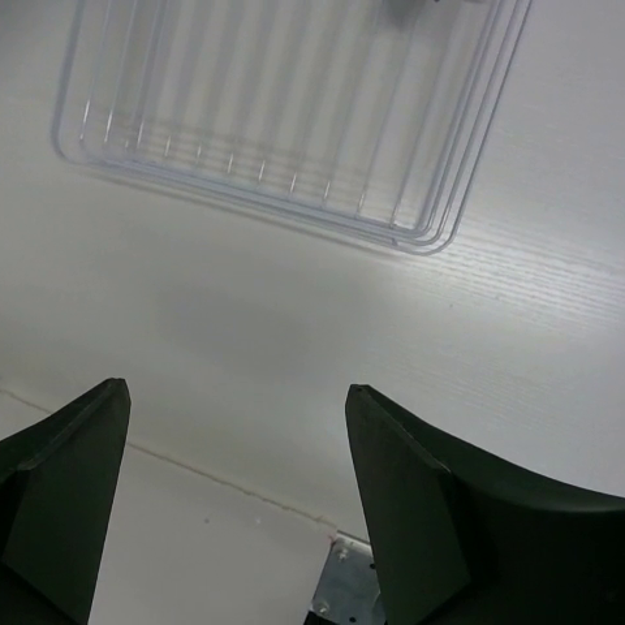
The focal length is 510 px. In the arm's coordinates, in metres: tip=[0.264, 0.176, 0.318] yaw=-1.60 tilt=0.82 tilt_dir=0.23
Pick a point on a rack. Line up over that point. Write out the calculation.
Rack: at (266, 104)
Spot straight below the gripper: (331, 315)
Offset right in the image ≈ -0.059 m
Offset up in the image ≈ 0.191 m
Image right, in the arm's axes = (cos(yaw), sin(yaw)) = (cos(-1.60), sin(-1.60)) = (-0.029, -1.000)
Image up, in the arm's axes = (-sin(yaw), cos(yaw)) = (1.000, -0.029)
Move = offset right * image right + offset up * image up = -0.059 * (-0.029, -1.000) + 0.191 * (1.000, -0.029) = (0.193, 0.053) m
Goal = tip + move = (0.264, 0.176) + (0.193, 0.053) = (0.457, 0.229) m
Distance to move = sqrt(0.193^2 + 0.053^2) = 0.200 m
Lined up to begin with (within 0.02 m)? 0.200 >= 0.02, so no
